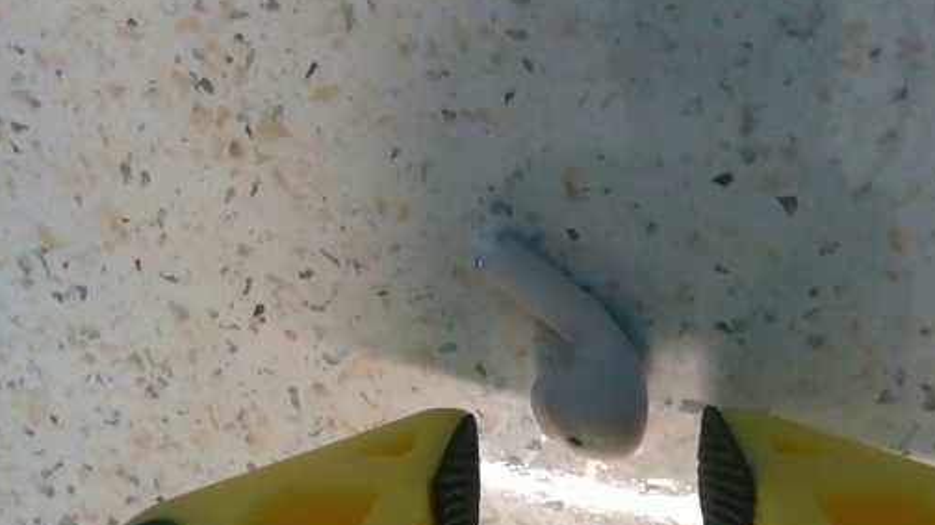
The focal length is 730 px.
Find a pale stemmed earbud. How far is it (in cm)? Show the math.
Location: (579, 373)
Edge pixels: (539, 256), (613, 454)
Size in the image = √((613 - 539)² + (454 - 256)²) = 211 px
Real size ≈ 2.9 cm
Distance from the camera = focal length · real size / size in the image = 730 · 2.9 / 211 = 10.0 cm
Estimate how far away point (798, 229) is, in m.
0.09
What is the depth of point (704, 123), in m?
0.09
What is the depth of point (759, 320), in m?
0.10
